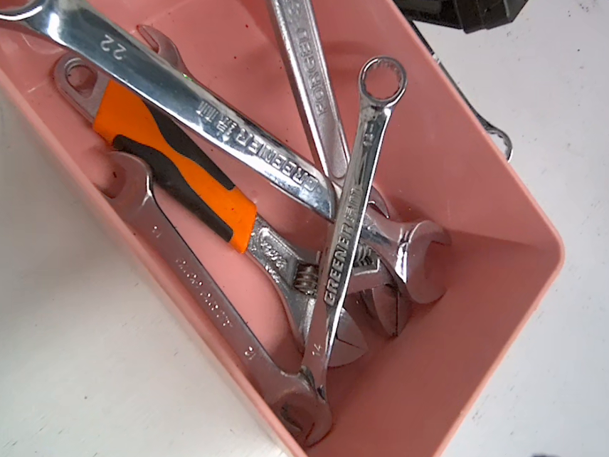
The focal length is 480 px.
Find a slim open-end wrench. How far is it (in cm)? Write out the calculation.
Location: (302, 408)
Opposite edges: (119, 172), (322, 437)
Apparent span = √((322 − 119)² + (437 − 172)²) = 334 px
Actual span ≈ 15.7 cm
Depth = focal length × actual span ÷ apparent span = 480 × 15.7 ÷ 334 = 22.6 cm
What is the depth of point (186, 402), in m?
0.230
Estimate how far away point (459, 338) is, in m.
0.230
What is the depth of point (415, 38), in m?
0.225
